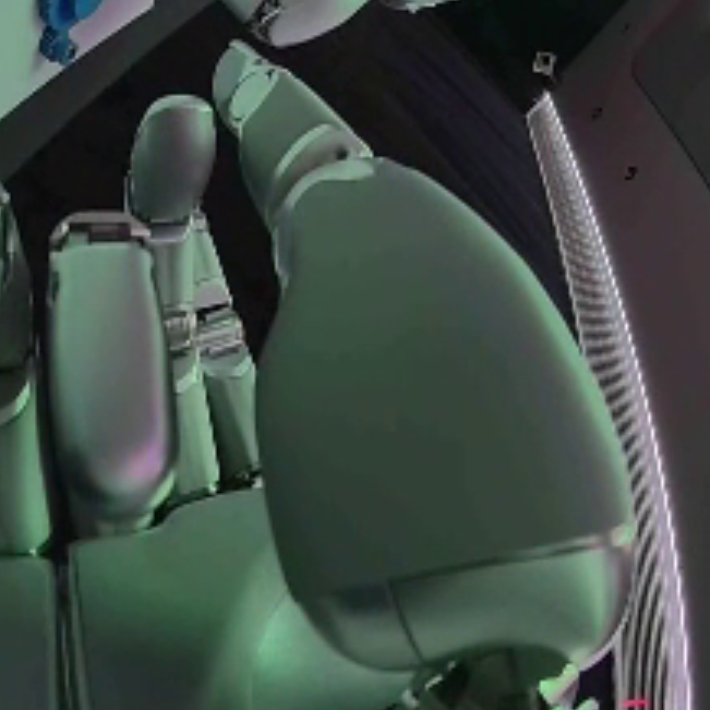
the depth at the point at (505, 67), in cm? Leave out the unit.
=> 270.2
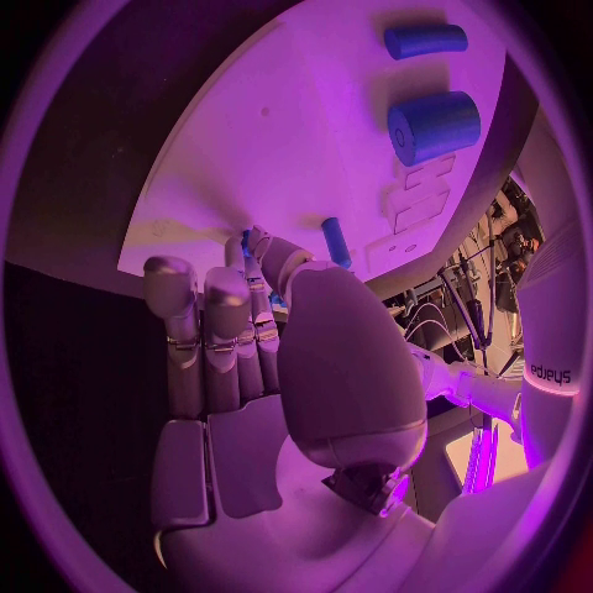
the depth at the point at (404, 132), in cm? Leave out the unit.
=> 6.5
